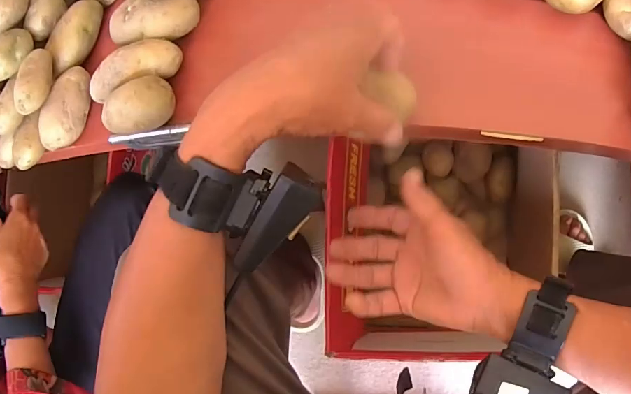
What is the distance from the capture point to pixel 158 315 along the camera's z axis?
0.232 meters

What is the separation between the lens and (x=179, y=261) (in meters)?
0.236

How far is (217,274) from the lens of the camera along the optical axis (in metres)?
0.259

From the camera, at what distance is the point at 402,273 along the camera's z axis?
0.339 meters

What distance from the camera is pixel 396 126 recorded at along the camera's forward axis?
0.290 meters

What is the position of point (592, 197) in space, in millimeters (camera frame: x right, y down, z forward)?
(481, -18, 650)

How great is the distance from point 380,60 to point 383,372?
56.4 cm

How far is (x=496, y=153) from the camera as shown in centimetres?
62.9

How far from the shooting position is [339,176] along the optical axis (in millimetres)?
522

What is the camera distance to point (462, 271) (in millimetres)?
281

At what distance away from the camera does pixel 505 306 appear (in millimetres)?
265

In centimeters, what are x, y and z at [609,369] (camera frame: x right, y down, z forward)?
(18.7, 10.7, 21.4)

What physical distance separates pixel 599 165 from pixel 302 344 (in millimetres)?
625

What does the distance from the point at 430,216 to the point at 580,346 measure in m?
0.140

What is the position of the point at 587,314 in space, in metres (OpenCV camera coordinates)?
(0.178, 0.074, 0.235)
